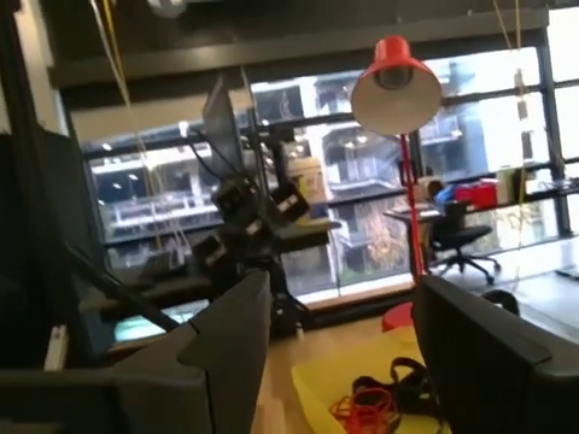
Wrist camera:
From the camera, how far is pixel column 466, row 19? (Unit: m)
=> 3.608m.
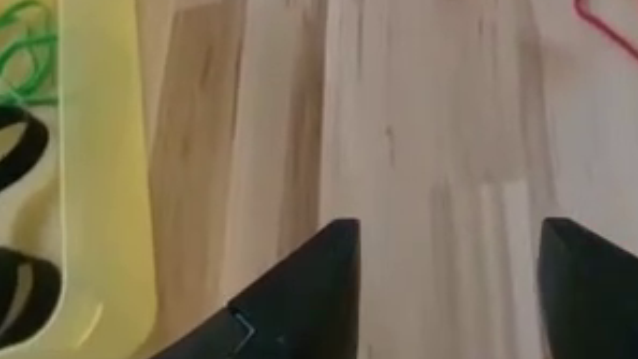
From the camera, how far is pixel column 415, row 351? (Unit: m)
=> 0.263m.
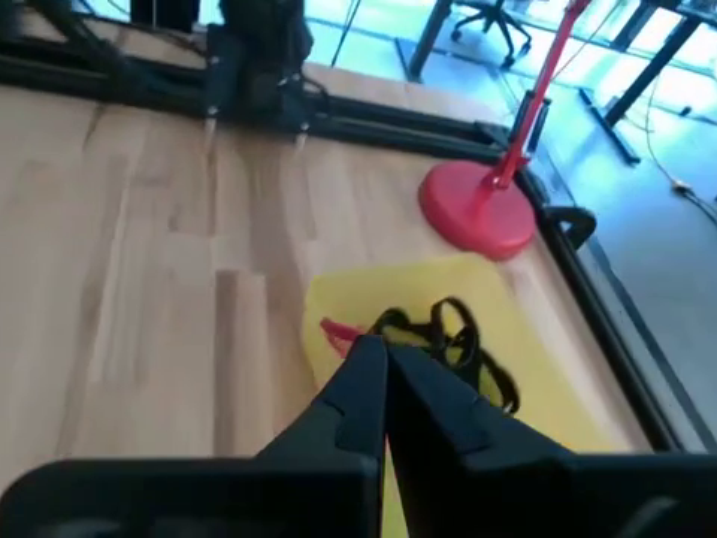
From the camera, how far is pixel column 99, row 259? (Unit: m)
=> 0.396m.
